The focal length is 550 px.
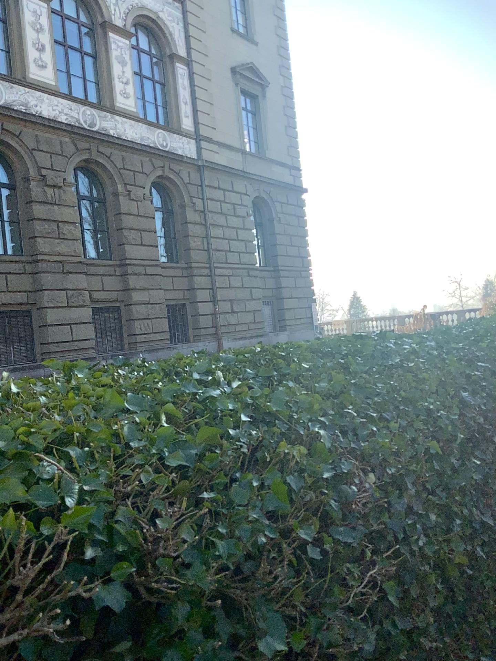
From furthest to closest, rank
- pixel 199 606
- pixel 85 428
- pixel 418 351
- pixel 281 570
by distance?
pixel 418 351 > pixel 281 570 > pixel 85 428 > pixel 199 606

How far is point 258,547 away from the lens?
112 cm

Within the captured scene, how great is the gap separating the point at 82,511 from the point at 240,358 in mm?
1201

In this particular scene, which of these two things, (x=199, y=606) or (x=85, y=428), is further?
(x=85, y=428)

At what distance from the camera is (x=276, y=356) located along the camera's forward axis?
2195 millimetres

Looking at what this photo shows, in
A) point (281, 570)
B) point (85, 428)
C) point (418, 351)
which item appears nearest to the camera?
point (85, 428)

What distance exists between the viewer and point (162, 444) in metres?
1.13

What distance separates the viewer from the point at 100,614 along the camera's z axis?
0.97 meters

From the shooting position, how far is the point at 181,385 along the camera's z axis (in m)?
1.47

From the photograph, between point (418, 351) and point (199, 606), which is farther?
point (418, 351)

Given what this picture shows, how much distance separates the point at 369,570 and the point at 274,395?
54 centimetres

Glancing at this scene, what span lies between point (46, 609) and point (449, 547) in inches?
64.3

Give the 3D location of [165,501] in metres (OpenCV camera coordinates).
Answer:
(-0.16, 0.34, 1.05)

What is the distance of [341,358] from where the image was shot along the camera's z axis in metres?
2.48

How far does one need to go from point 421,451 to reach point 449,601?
25.9 inches

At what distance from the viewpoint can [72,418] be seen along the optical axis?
1.07 meters

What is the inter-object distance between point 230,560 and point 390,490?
29.4 inches

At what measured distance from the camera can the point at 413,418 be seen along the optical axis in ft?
6.74

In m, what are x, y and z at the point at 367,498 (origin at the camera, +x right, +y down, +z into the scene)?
(0.32, 0.47, 1.48)

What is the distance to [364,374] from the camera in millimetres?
2293

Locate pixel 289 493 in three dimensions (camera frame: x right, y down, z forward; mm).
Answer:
(105, 420, 1352)

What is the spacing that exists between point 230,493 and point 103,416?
1.00ft
